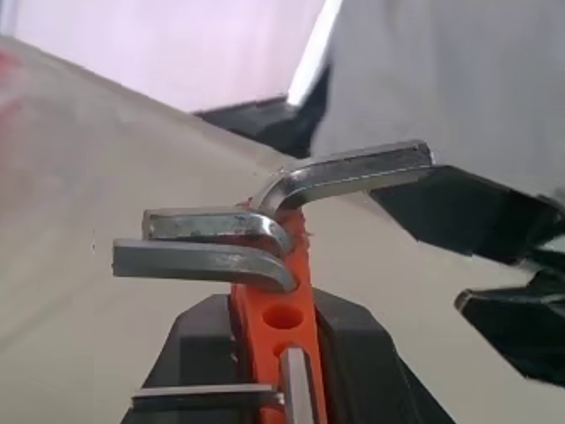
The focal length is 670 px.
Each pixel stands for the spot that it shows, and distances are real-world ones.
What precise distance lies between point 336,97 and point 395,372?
70.3cm

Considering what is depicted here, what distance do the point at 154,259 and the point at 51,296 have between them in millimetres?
322

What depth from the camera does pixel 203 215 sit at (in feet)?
0.268

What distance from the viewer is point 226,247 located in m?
0.078

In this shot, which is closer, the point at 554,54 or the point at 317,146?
the point at 554,54

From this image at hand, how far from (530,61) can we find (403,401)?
0.641 metres

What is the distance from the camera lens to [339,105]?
758mm

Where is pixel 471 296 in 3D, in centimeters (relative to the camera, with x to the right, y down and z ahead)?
(4.4, 2.0, 16.2)

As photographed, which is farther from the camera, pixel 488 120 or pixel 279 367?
pixel 488 120

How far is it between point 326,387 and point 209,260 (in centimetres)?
1.9

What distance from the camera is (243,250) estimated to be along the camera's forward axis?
7.8 centimetres

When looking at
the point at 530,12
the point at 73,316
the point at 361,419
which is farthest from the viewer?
the point at 530,12

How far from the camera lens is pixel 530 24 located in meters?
0.647

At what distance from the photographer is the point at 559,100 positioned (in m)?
0.653

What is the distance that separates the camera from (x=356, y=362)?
0.240ft

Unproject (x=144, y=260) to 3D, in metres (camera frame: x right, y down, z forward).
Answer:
(-0.016, 0.006, 0.076)

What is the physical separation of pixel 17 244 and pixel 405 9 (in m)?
0.466

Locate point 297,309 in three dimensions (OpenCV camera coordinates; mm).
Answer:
(2, 11, 77)

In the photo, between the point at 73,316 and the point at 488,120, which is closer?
the point at 73,316

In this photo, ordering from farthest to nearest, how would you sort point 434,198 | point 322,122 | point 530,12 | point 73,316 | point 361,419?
point 322,122
point 530,12
point 73,316
point 434,198
point 361,419

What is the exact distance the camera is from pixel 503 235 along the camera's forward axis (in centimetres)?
22.1

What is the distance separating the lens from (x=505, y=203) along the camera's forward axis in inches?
8.61

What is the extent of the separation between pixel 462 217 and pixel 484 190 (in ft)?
0.034
